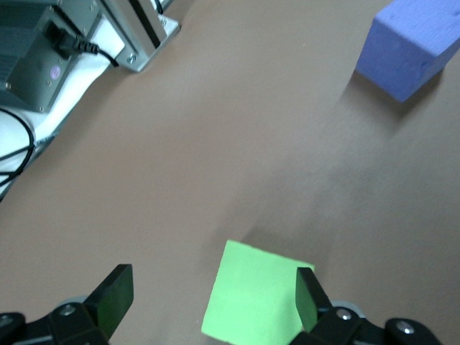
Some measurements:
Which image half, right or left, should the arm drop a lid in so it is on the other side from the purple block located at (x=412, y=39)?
Left
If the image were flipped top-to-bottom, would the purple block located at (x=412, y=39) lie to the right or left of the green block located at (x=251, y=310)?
Right
